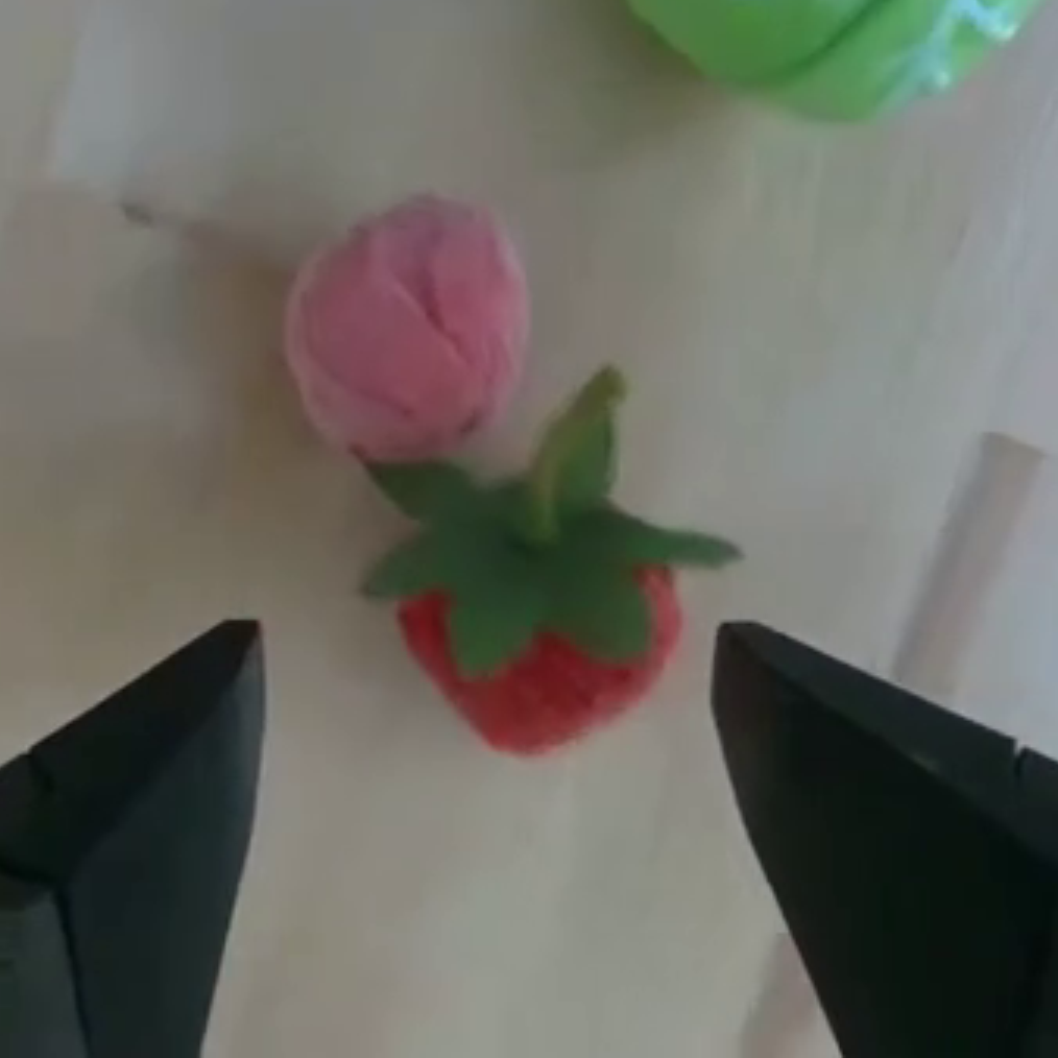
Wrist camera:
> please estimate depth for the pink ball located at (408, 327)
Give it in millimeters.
106 mm
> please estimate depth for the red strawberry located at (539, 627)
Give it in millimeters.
117 mm
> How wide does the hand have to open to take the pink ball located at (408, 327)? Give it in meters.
0.027 m
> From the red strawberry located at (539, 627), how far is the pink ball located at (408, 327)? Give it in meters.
0.038 m
